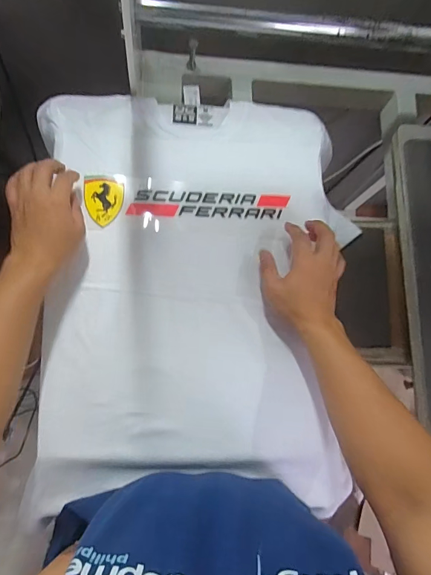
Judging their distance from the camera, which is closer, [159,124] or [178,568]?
[178,568]

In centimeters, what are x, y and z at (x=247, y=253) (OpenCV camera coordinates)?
(4.6, -5.0, 54.3)

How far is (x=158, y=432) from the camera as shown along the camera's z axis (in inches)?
18.63

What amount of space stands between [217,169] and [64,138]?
0.778ft

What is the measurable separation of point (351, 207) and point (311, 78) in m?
0.664

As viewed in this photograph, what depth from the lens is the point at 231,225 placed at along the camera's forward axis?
21.64 inches

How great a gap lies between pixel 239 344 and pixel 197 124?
363mm

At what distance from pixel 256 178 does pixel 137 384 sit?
36.4 cm

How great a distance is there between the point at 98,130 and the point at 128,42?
0.125 meters

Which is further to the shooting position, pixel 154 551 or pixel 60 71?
pixel 60 71

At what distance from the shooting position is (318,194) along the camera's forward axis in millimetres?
583

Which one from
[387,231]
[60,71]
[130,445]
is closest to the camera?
[130,445]

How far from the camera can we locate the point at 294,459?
0.490m

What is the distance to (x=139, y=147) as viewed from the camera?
55.7 centimetres

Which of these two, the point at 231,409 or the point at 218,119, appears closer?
the point at 231,409

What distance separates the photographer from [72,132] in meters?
0.542

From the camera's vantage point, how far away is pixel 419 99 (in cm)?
78.6

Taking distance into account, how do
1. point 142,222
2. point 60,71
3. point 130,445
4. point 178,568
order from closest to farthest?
point 178,568 → point 130,445 → point 142,222 → point 60,71

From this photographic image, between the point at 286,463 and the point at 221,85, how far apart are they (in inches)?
27.72

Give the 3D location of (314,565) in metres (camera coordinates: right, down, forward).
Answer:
(0.065, 0.186, 0.233)

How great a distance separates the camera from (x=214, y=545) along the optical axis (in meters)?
0.256

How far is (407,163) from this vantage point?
64.9 centimetres

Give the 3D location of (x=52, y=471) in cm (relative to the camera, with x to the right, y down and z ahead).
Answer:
(-21.1, 23.7, 43.1)
